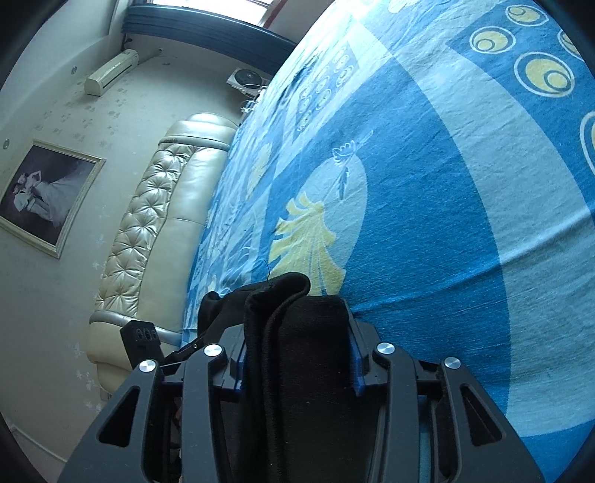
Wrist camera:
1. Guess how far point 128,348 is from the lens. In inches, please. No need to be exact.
Roughly 9 in.
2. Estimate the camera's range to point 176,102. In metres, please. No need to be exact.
Close to 1.66 m.
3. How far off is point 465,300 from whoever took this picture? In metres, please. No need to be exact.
Point 465,300 sits about 0.06 m away.
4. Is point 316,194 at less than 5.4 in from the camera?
no
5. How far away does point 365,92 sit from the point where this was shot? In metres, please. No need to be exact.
It's about 0.15 m away.
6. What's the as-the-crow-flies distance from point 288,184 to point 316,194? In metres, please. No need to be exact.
roughly 0.07 m
